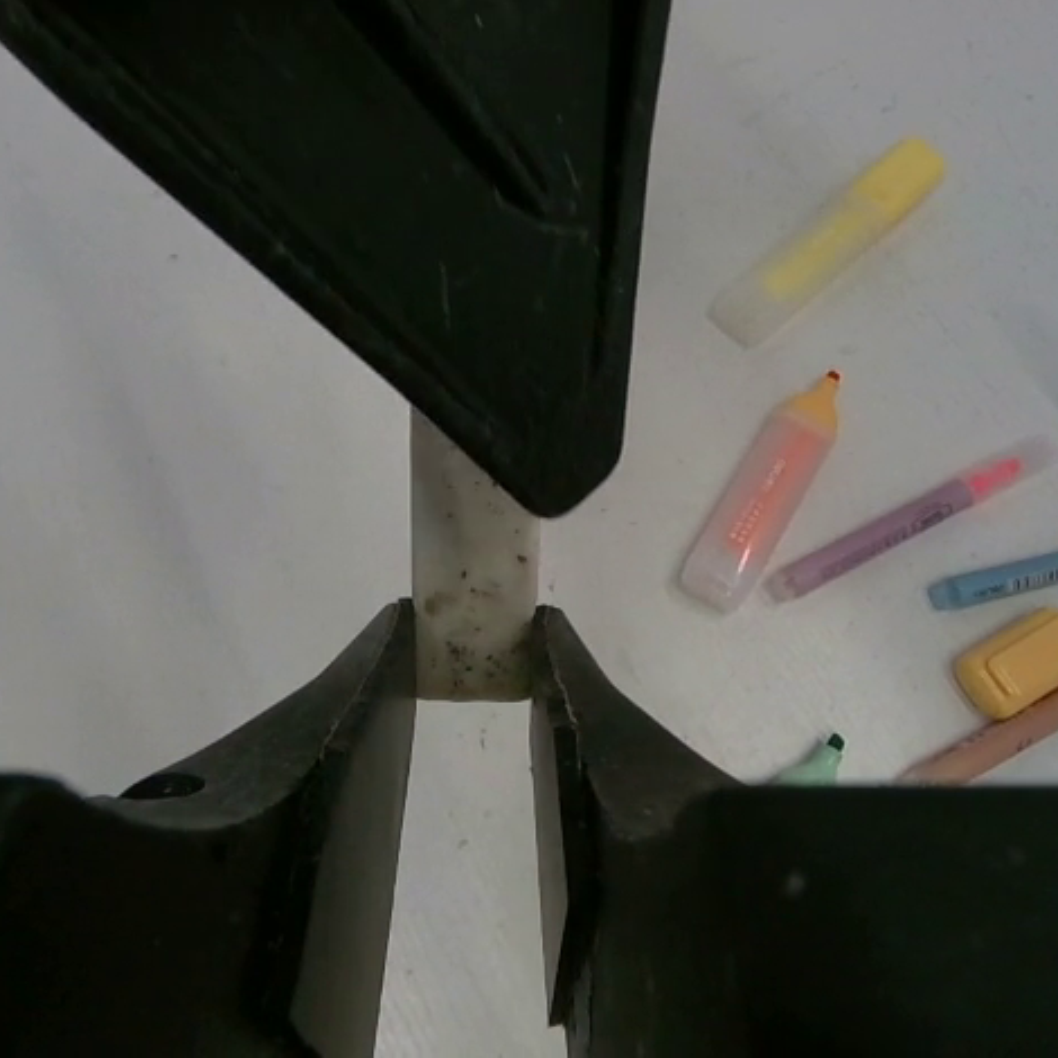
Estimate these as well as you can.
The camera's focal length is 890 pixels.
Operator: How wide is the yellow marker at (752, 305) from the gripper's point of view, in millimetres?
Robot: Roughly 22 mm.
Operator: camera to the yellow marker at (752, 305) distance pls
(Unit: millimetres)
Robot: Roughly 339 mm.
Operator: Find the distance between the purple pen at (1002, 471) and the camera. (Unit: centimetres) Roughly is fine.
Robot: Roughly 32 cm.
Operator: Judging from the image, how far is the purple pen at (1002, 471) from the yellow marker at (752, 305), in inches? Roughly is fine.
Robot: Roughly 4 in.
